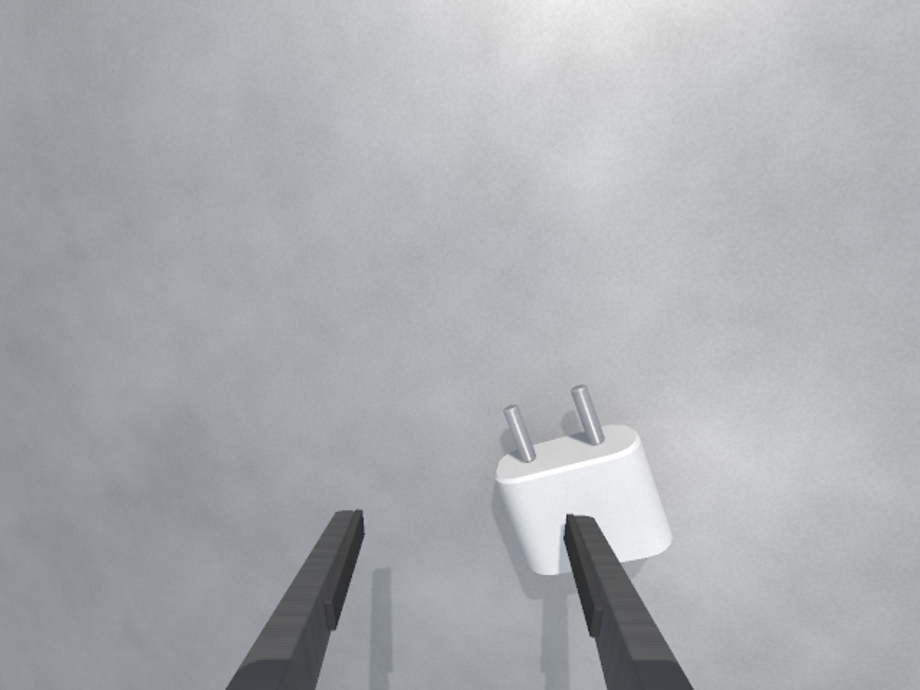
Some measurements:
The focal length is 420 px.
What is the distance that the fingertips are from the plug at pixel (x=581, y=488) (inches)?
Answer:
Around 1.2 in, I'd say.
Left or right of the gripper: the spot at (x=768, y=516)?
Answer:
Confirmed: right.
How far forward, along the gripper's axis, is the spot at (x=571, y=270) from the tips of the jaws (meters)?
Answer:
0.032 m or so.
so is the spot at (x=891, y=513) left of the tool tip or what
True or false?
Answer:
False.
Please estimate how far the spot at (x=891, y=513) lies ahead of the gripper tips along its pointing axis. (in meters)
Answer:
Around 0.008 m forward.
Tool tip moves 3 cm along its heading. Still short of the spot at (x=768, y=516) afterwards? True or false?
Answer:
False.
